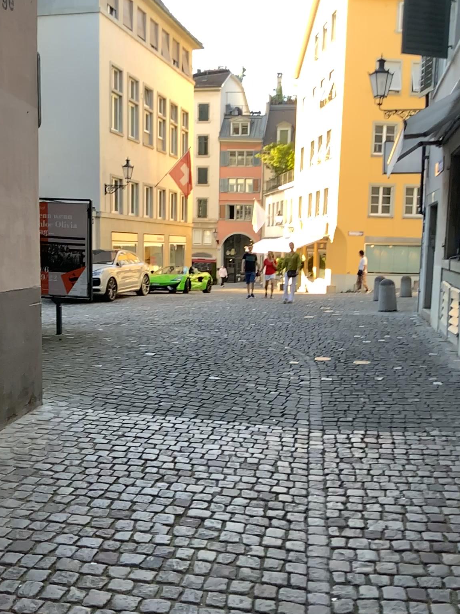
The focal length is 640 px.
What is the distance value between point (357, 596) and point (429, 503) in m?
1.01

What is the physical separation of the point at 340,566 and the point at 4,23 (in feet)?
12.1

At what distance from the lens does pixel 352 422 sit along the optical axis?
187 inches

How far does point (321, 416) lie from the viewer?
4925 millimetres

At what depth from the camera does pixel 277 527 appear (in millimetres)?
3001

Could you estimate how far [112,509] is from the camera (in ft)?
10.1

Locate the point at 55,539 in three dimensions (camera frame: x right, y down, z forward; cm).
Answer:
(-75, 99, 276)

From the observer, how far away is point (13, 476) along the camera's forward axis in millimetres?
3453

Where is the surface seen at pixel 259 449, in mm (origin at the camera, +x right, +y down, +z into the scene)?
(189, 924, 4134)

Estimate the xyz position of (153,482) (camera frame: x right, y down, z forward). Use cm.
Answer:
(-41, 95, 346)

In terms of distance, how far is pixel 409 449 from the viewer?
4.10m

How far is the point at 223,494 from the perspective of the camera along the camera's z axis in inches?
132

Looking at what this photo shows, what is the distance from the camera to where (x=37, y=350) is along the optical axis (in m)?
4.81

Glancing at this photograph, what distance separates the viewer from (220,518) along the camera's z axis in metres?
3.06
